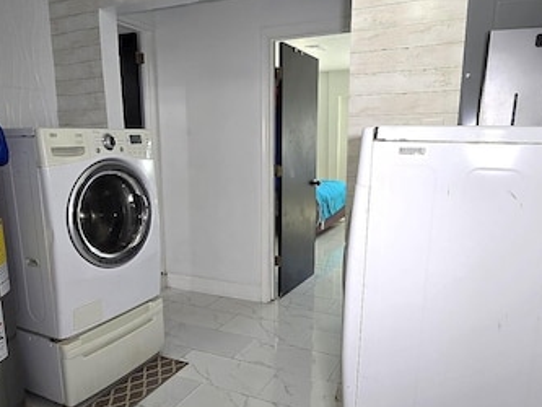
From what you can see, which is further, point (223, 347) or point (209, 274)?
point (209, 274)

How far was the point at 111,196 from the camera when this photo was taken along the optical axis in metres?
2.24

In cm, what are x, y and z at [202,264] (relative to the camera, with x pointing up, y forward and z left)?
(-53, 356, 58)

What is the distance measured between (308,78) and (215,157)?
1.04 meters

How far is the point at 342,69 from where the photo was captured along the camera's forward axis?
6538mm

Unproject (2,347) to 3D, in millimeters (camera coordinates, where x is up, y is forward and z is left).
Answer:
(-615, 1751, 1133)

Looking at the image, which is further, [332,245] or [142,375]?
[332,245]

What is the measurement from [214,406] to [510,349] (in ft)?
4.95

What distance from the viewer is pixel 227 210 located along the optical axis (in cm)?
339

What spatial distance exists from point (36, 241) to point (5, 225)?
20 centimetres

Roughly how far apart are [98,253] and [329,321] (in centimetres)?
171

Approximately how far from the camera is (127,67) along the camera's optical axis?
3560 millimetres

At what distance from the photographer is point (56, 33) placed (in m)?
2.85

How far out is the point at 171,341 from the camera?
2.71 m

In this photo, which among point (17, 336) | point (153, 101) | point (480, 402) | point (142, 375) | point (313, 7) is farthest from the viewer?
point (153, 101)

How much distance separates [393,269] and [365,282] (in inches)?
3.3

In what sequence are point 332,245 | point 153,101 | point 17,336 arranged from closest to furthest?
point 17,336 → point 153,101 → point 332,245

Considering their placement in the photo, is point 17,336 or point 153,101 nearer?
point 17,336

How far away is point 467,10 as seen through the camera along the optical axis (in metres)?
1.76

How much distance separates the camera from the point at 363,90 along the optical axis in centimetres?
199

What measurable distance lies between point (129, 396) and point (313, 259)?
2.25 meters

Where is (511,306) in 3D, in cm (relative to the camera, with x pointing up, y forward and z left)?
(-25, 97, -57)

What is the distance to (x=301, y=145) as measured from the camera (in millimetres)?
3564
